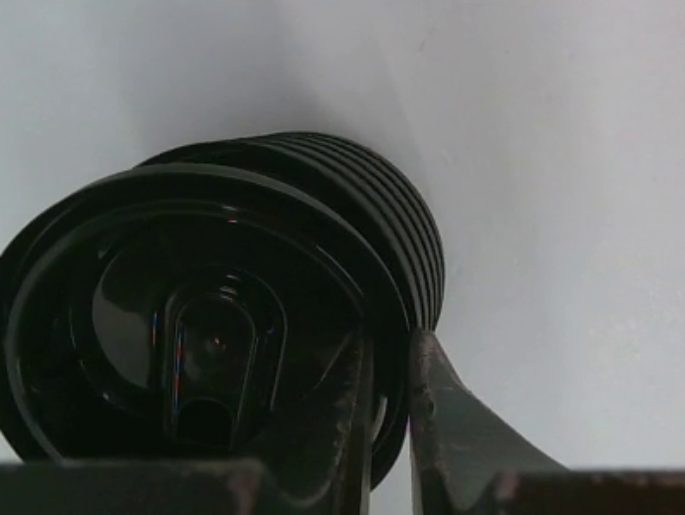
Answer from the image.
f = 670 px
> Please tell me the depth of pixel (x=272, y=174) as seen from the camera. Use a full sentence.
In this image, the depth of pixel (x=272, y=174) is roughly 159 millimetres.
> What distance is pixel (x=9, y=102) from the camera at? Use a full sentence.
The z-distance from the camera to pixel (x=9, y=102) is 253 millimetres.
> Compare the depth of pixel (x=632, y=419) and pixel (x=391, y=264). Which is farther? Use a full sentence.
Ranking pixel (x=632, y=419) and pixel (x=391, y=264) by depth, the farther comes out as pixel (x=632, y=419).
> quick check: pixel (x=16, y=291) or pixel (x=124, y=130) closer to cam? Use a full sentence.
Comparing pixel (x=16, y=291) and pixel (x=124, y=130), the smaller distance from the camera belongs to pixel (x=16, y=291).
